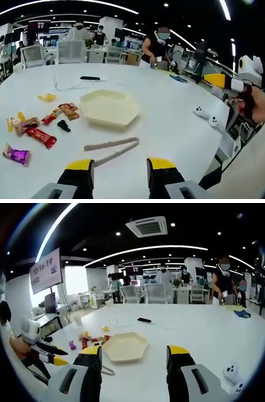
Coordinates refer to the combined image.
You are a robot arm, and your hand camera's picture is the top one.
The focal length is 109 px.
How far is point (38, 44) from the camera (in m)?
1.169
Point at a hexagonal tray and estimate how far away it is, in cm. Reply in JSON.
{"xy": [108, 107], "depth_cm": 39.9}
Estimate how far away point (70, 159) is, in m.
0.206
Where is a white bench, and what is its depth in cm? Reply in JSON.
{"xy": [166, 115], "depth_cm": 43.1}
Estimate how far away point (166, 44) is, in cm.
143.3
